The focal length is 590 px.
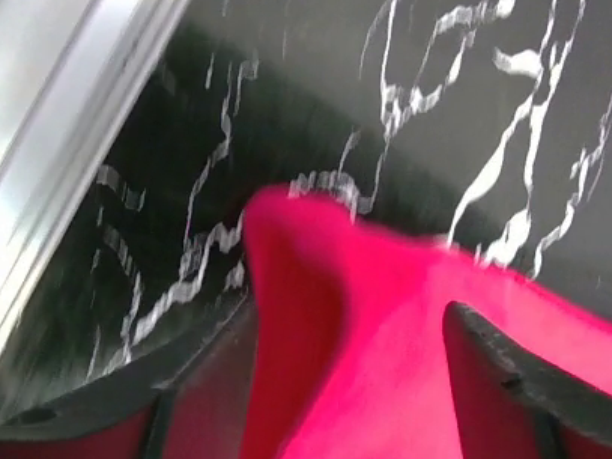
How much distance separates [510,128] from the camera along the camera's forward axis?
0.681 feet

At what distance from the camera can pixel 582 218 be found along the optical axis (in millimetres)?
232

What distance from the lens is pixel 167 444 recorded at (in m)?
0.085

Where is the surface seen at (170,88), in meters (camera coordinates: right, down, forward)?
(-0.035, -0.037, 0.157)

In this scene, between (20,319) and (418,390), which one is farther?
(418,390)

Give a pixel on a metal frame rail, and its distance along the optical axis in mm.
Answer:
[39, 143], 161 mm

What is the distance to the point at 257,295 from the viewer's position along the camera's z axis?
0.175 meters

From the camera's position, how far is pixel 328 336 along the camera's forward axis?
172 mm

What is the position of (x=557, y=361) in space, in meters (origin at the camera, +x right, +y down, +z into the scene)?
(0.100, 0.053, 0.224)

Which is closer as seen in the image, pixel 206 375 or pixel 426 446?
pixel 206 375

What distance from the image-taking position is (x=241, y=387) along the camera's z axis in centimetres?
13.4

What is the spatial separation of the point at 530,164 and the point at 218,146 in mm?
119

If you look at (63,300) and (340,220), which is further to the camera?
(340,220)

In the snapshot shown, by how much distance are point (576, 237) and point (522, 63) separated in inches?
2.99

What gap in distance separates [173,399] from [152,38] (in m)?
0.104

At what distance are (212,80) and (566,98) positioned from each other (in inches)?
5.38

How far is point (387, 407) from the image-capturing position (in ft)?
0.615

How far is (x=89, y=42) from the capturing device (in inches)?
6.45
